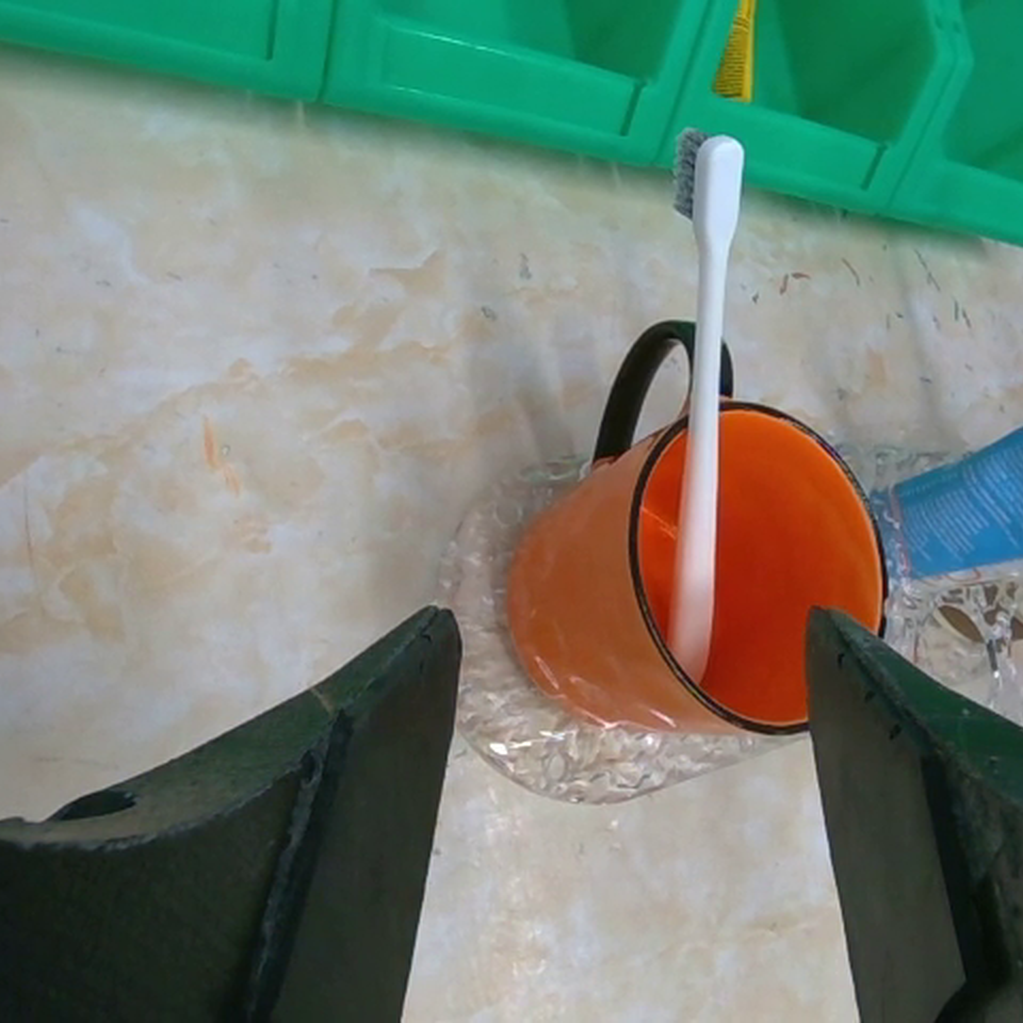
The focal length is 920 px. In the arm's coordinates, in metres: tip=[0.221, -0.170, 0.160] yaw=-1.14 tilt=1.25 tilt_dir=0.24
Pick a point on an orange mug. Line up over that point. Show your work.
Orange mug: at (798, 544)
Where the gripper would land: (377, 715)
Error right in the picture ≈ 0.107 m
Error up in the picture ≈ 0.052 m
Picture right, in the arm's axes = (cos(yaw), sin(yaw)) = (cos(-1.14), sin(-1.14)) = (0.418, -0.909)
Picture up, in the arm's axes = (-sin(yaw), cos(yaw)) = (0.909, 0.418)
Move = error right · picture right + error up · picture up = 0.107 · (0.418, -0.909) + 0.052 · (0.909, 0.418) = (0.092, -0.076) m
Goal = tip + move = (0.221, -0.170) + (0.092, -0.076) = (0.313, -0.246) m
Distance to move = √(0.092² + (-0.076)²) = 0.119 m
Lined up before the move (within 0.02 m)? 0.119 ≥ 0.02, so no
